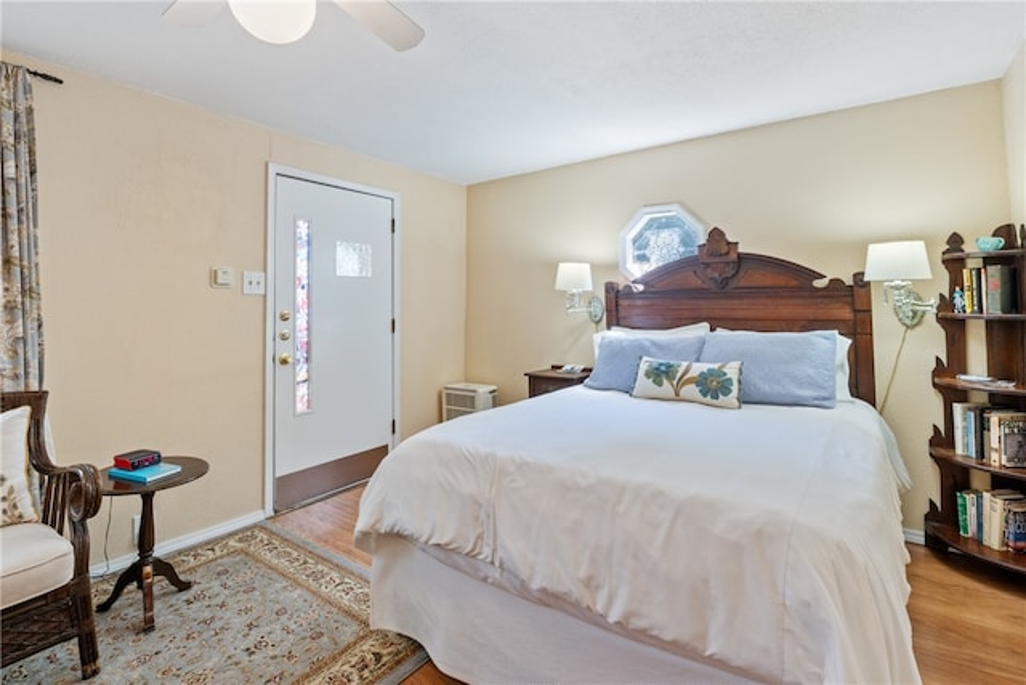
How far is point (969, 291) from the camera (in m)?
2.40
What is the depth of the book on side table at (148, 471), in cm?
201.0
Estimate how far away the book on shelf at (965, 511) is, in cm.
248.0
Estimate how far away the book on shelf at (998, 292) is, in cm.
232.8
